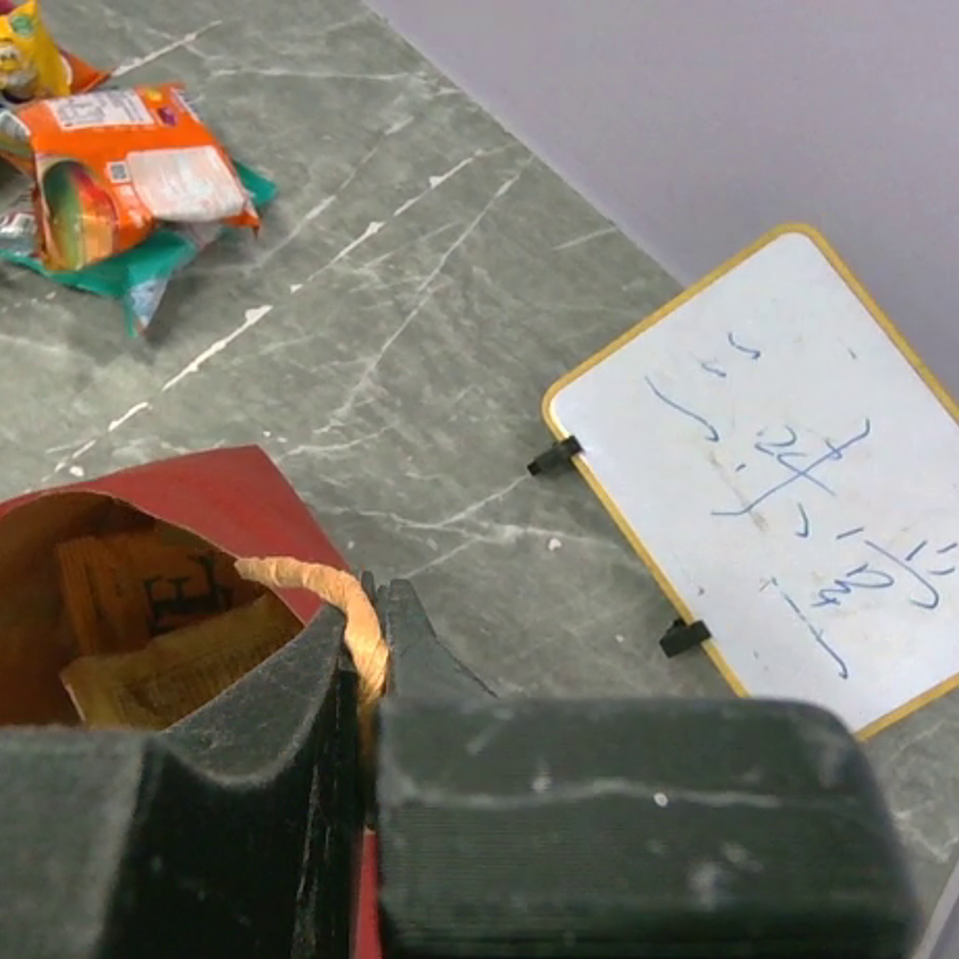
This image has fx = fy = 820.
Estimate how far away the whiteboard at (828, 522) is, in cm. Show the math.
Actual size ≈ 29.4 cm
Opposite edges: (672, 303), (944, 685)
Apparent size = √((944 − 672)² + (685 − 303)²) = 469 px
Depth = focal length × actual size ÷ apparent size = 820 × 29.4 ÷ 469 = 51.4 cm
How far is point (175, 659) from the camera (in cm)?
37.2
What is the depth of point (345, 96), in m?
0.658
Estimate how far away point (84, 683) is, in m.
0.369
